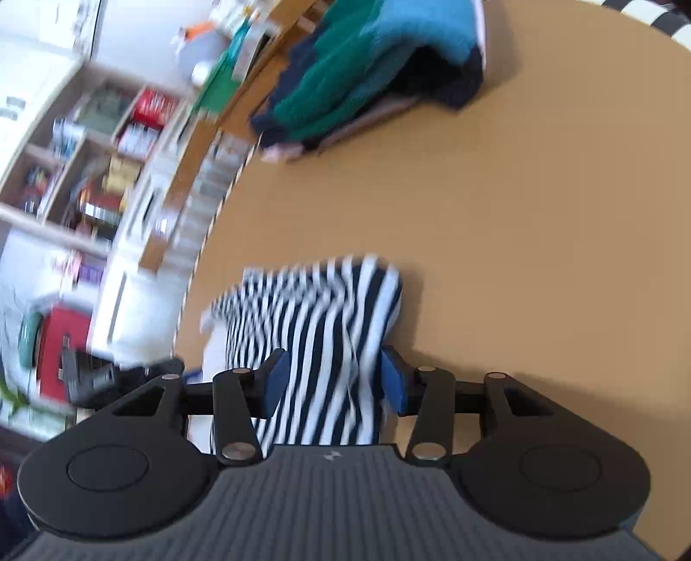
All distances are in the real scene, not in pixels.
| the spot at pixel 489,184 ↔ the spot at pixel 424,179 distance | 5.0 centimetres |
| lens-to-spot at pixel 489,184 distance | 15.0 centimetres |
| the spot at pixel 316,151 range from camera | 33.8 centimetres |
| the spot at pixel 142,351 camera depth | 110.7 centimetres |
| spatial distance the spot at pixel 551,230 to the spot at pixel 548,245 | 0.7 centimetres |
| depth offset the spot at pixel 431,189 relative to the spot at pixel 548,245 | 6.9 centimetres |
